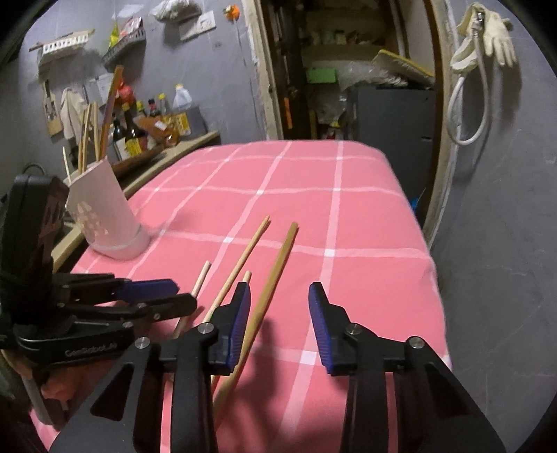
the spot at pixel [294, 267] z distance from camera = 19 cm
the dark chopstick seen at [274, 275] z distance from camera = 18 cm
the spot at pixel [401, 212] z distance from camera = 22 cm
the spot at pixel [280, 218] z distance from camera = 25 cm
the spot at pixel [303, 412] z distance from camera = 9 cm
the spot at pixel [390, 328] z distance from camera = 12 cm
